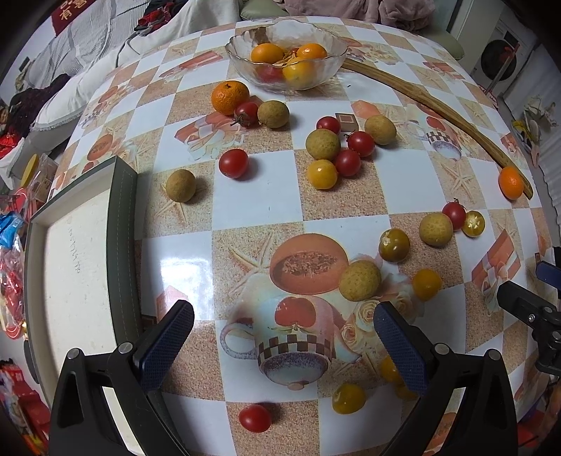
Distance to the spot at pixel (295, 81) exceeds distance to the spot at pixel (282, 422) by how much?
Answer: 0.047 meters.
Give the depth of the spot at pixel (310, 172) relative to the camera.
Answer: 0.145 meters.
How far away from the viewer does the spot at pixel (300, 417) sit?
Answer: 0.115 meters.
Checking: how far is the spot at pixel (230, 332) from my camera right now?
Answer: 0.133 meters.
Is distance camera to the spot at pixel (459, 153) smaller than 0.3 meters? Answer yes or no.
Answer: Yes.
